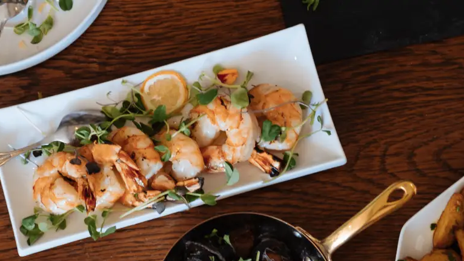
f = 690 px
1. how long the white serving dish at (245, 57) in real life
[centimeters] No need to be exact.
It's 31 cm long.
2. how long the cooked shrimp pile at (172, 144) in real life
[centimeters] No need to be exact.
It's 25 cm long.
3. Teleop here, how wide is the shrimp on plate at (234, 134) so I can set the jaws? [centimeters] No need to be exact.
Roughly 6 cm.
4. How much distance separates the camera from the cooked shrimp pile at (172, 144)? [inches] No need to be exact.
About 25 in.
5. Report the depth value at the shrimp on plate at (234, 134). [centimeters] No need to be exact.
Looks like 62 cm.
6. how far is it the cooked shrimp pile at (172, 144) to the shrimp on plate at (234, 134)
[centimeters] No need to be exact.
Roughly 6 cm.
